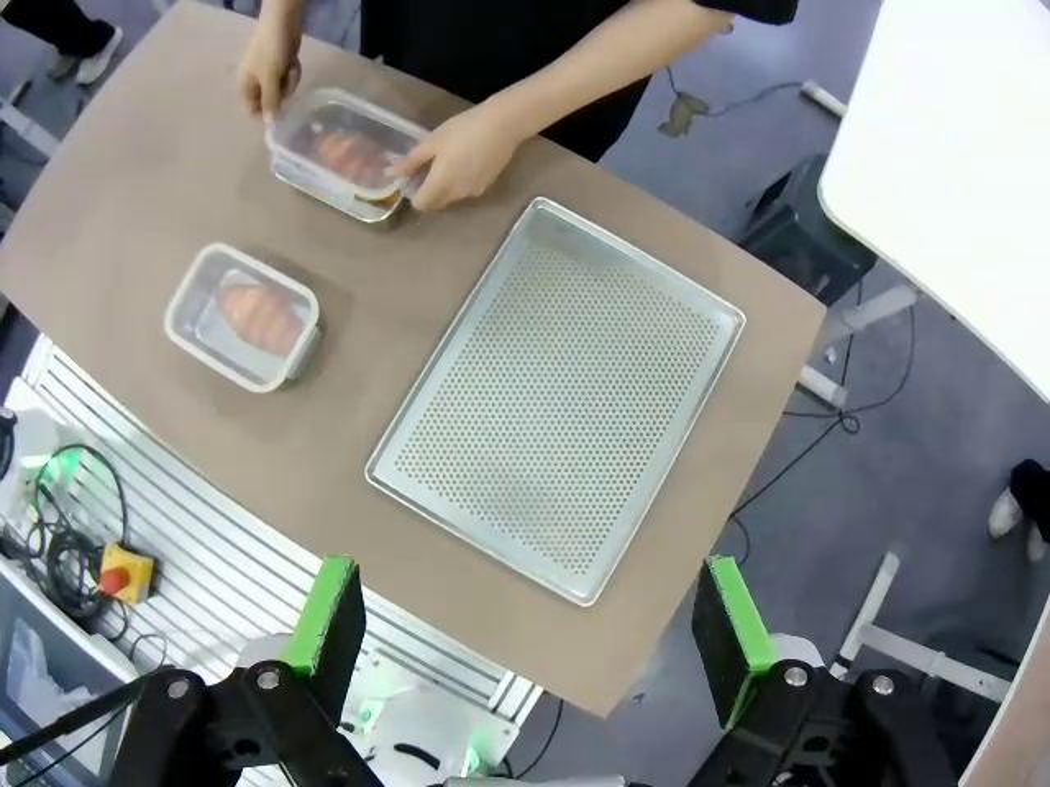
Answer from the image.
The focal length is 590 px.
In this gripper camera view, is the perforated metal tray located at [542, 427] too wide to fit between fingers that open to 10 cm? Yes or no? yes
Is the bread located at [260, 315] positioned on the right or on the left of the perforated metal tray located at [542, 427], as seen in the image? left
